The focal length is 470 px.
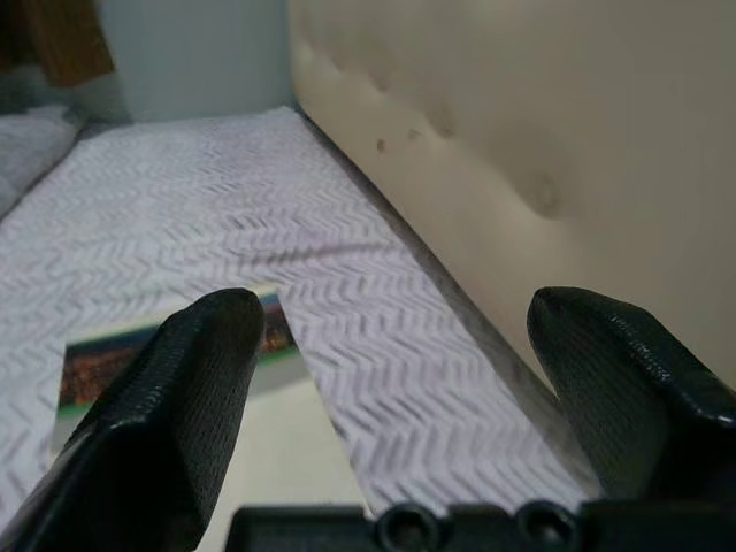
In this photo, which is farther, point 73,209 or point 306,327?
point 73,209

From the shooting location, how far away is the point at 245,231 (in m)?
0.602

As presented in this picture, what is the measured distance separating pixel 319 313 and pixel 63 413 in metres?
0.228

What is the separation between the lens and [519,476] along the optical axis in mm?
339

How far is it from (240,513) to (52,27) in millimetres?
967

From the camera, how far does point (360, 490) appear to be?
0.325m

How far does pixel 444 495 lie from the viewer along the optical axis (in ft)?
1.066

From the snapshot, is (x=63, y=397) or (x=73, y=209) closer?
(x=63, y=397)

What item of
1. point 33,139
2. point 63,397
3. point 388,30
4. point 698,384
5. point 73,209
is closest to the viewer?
point 698,384

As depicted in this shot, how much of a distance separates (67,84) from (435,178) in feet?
2.291

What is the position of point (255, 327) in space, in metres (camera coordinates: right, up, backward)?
(-0.025, -0.012, -0.102)

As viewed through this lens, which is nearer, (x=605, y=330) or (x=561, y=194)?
(x=605, y=330)

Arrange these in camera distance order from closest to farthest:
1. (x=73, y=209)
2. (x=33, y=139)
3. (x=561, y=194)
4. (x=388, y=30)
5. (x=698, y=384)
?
1. (x=698, y=384)
2. (x=561, y=194)
3. (x=388, y=30)
4. (x=73, y=209)
5. (x=33, y=139)

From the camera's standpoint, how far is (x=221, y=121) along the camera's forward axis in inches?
36.40

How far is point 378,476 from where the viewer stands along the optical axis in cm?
33.3

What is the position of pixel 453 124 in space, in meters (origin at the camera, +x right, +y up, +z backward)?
(0.080, 0.140, -0.437)

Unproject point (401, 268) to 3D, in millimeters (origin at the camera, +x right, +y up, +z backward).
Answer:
(38, 6, -541)

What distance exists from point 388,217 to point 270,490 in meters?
0.400

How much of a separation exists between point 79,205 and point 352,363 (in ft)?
1.638

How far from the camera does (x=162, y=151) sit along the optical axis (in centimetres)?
81.3

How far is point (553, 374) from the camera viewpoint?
0.317 feet

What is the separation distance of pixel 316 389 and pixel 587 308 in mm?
333

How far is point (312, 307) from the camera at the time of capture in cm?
48.0
